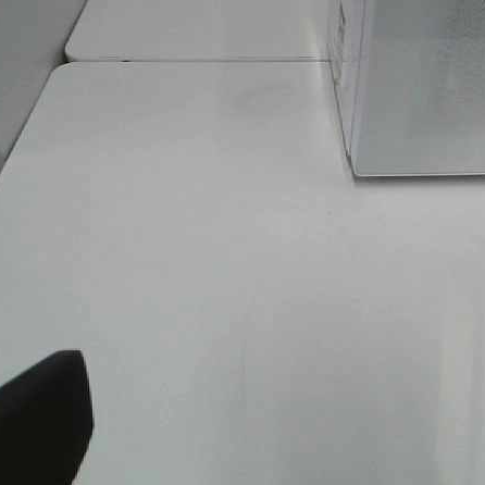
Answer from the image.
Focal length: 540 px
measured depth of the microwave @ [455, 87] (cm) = 46.0
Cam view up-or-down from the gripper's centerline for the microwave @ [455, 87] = up
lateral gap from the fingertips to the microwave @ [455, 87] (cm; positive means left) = -14.0
